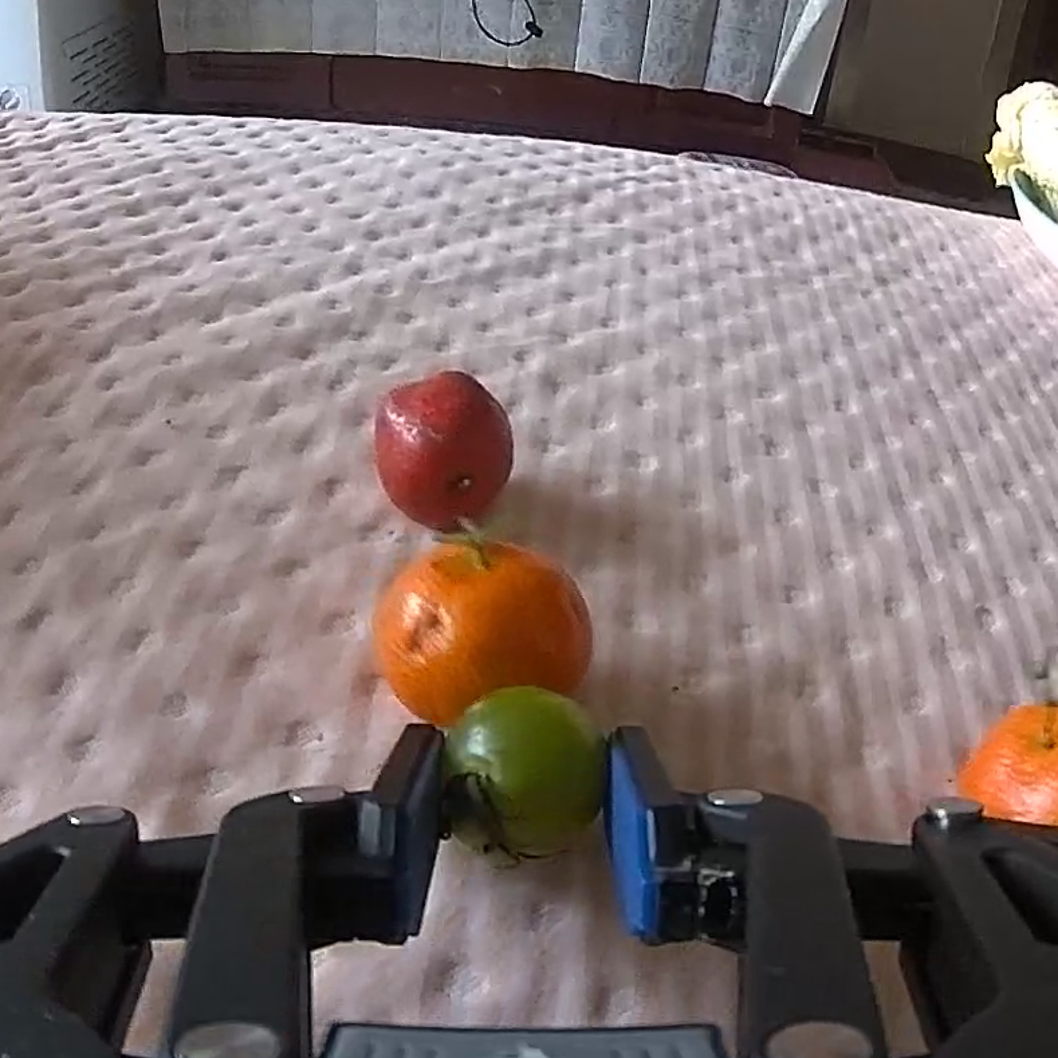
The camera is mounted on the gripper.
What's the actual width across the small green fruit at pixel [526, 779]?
Something like 2.2 cm.

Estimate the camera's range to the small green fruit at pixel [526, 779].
About 14.5 cm.

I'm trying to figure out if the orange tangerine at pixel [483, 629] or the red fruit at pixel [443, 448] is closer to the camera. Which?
The nearer one is the orange tangerine.

